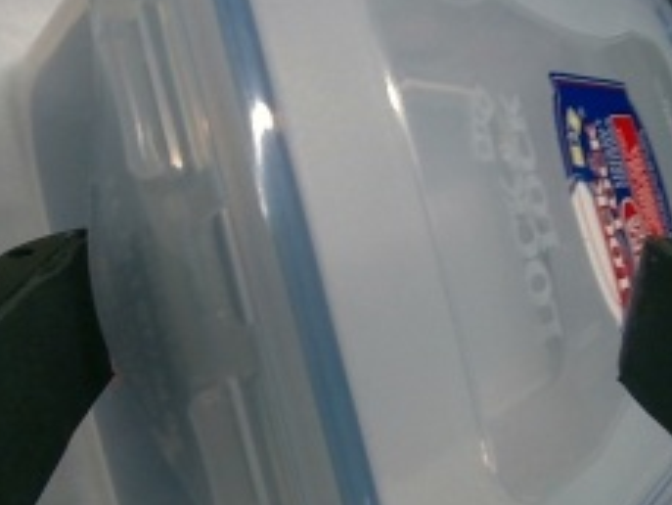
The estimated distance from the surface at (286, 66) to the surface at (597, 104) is 8.5 centimeters.
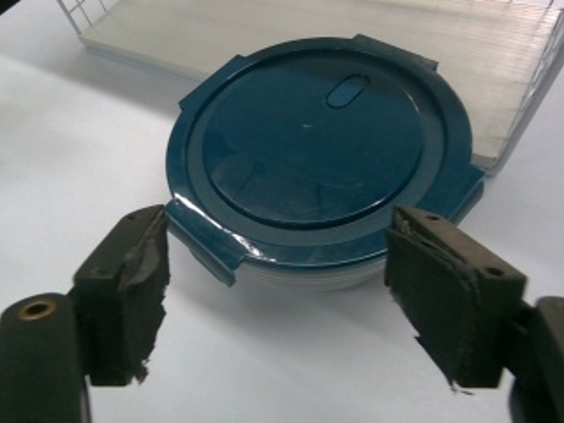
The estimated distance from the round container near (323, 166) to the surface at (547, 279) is 13.4 centimeters.
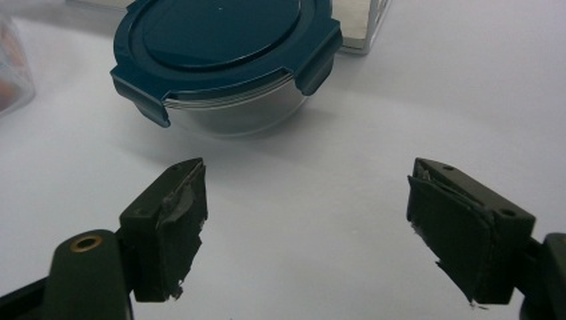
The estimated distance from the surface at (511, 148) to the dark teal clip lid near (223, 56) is 19.4 centimeters.
